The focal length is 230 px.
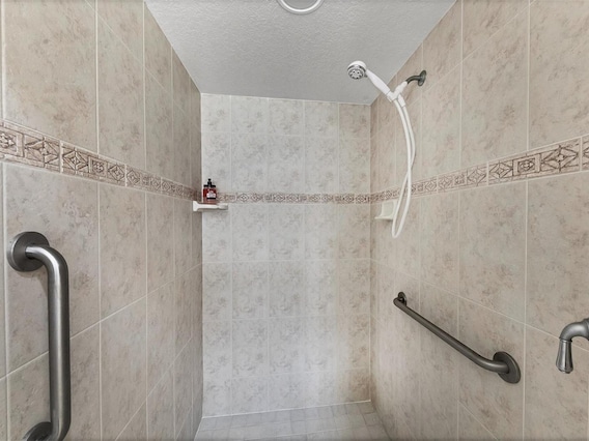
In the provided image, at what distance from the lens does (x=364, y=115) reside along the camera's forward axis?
1.56 m

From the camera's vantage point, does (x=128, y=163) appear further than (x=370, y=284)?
No

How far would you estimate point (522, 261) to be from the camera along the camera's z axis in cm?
56

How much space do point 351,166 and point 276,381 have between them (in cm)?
149

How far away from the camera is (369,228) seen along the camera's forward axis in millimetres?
1569

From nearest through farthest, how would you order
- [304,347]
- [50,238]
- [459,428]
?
[50,238], [459,428], [304,347]

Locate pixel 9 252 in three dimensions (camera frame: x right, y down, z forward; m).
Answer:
(-0.50, 0.06, 0.44)

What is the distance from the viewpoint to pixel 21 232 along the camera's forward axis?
1.52ft

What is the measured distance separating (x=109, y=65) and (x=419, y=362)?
5.05 ft

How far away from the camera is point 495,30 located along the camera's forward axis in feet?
2.08

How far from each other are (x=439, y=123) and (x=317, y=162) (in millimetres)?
778

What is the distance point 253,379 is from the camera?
59.4 inches

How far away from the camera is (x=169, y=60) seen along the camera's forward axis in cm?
107

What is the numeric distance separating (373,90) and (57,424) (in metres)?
1.75

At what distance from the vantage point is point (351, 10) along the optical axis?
853 mm

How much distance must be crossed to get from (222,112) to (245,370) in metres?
1.63

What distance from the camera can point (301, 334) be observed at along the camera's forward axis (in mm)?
1529

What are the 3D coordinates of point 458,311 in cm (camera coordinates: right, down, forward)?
(56, 31, 77)

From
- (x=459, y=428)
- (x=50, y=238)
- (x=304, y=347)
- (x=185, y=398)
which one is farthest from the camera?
(x=304, y=347)

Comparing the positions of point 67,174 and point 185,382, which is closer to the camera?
point 67,174

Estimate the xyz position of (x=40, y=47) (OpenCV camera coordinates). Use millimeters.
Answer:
(-514, -354, 510)

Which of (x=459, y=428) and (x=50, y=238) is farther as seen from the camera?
(x=459, y=428)

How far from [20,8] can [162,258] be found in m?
0.77
